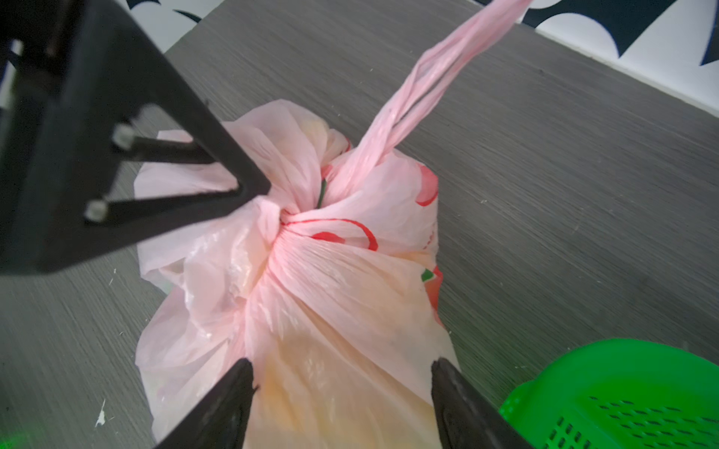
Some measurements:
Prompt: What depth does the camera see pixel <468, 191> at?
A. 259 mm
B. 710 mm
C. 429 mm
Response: A

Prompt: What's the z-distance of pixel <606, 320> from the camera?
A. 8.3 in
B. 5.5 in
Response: A

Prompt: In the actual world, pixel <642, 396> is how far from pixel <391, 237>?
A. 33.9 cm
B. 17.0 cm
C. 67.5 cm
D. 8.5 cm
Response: B

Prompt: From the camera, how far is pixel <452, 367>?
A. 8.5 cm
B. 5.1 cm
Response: A

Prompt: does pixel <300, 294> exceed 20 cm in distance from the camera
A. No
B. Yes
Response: A

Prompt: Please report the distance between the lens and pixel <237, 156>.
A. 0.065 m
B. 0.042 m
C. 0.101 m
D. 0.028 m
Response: C

